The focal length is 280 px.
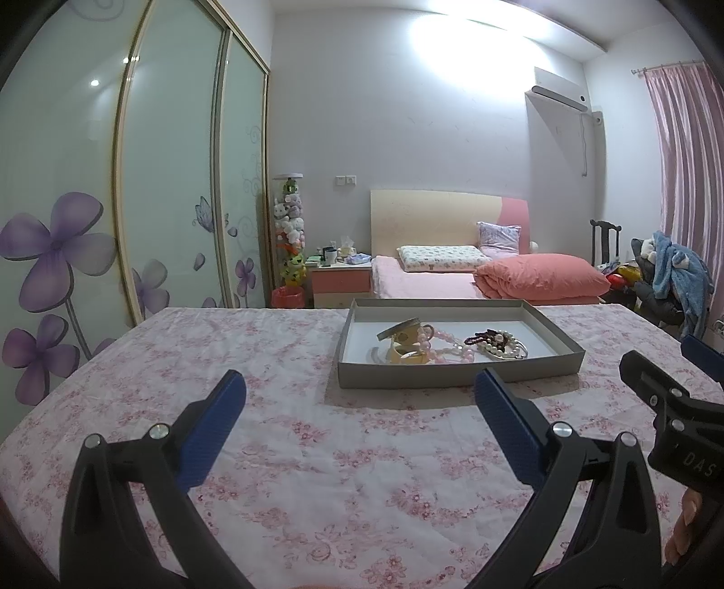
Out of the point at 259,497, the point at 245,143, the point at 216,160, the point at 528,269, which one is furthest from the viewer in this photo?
the point at 245,143

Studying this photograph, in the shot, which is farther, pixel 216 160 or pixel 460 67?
pixel 460 67

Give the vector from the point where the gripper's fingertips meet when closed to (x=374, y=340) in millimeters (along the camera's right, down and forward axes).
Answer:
(20, 31, 275)

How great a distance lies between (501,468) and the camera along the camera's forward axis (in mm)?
178

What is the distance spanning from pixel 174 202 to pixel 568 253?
3287 mm

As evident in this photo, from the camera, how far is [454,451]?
207mm

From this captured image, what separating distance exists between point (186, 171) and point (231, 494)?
1.399 metres

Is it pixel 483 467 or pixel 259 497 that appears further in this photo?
pixel 483 467

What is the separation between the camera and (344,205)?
2.228m

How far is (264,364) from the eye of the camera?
346 mm

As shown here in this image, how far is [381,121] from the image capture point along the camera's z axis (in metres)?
2.001

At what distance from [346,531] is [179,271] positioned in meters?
1.296

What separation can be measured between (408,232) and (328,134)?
107.6 centimetres

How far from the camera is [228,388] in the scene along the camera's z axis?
87mm

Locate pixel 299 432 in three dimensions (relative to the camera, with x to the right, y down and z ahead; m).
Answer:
(-0.058, 0.128, 0.235)

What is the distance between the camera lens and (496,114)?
193.1 centimetres

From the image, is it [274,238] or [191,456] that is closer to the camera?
[191,456]

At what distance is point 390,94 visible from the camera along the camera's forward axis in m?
1.915

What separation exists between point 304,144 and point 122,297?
1.907m

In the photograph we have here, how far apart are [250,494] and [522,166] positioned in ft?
9.304

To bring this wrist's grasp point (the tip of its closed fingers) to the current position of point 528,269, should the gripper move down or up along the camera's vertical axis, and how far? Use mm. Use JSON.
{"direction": "up", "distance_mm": 163}

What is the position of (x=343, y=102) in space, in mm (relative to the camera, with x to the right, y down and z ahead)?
(-153, -1636, 1943)

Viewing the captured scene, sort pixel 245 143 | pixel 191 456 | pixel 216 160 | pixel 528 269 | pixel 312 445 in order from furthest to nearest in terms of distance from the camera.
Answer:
1. pixel 245 143
2. pixel 216 160
3. pixel 528 269
4. pixel 312 445
5. pixel 191 456

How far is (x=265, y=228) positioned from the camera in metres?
2.168

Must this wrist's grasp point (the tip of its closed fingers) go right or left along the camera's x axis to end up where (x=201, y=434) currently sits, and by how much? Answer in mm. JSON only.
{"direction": "left", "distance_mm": 46}

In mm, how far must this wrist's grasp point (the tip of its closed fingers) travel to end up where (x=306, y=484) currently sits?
130

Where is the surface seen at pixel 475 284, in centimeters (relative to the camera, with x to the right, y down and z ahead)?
(70.1, -6.6, 161.1)
